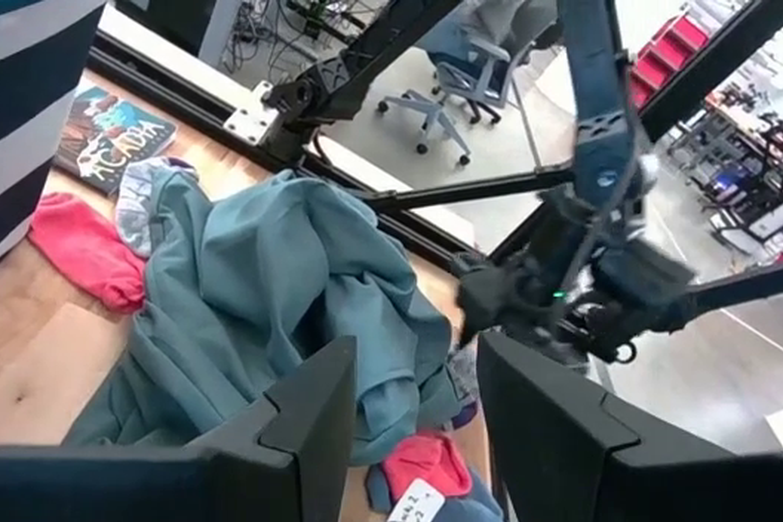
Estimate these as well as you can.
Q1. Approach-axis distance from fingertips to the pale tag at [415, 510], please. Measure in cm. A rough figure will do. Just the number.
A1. 23

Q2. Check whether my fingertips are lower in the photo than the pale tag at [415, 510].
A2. no

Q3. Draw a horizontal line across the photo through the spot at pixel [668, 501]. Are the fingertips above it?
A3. yes

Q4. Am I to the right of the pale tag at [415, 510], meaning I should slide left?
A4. no

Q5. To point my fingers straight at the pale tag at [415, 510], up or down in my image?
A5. down

